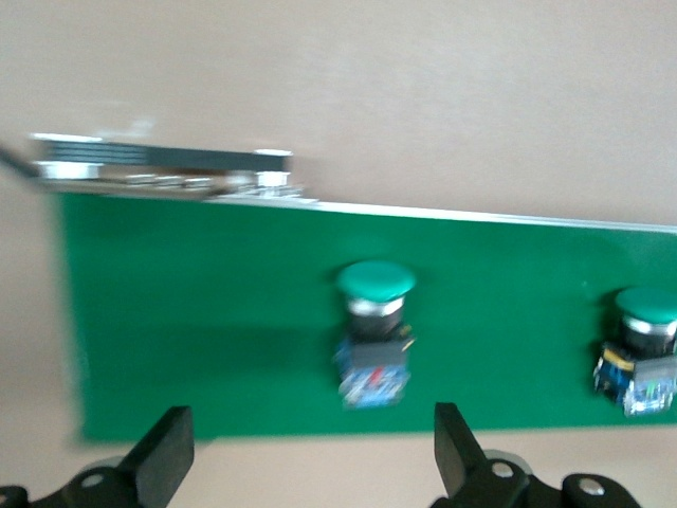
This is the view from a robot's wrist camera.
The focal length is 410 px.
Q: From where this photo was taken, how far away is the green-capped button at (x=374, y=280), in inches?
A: about 8.9 inches
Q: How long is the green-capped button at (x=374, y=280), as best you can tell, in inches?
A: about 1.7 inches
